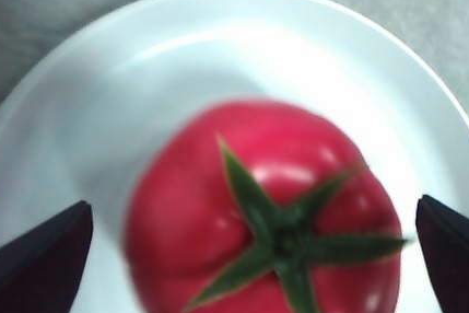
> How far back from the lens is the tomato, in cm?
roughly 11.5 cm
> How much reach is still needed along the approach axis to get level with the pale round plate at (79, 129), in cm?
roughly 5.5 cm
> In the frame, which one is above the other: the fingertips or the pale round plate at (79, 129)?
the pale round plate at (79, 129)
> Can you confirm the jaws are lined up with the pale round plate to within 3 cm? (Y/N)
N
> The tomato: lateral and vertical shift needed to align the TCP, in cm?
0.1 cm to the right, then 0.2 cm down
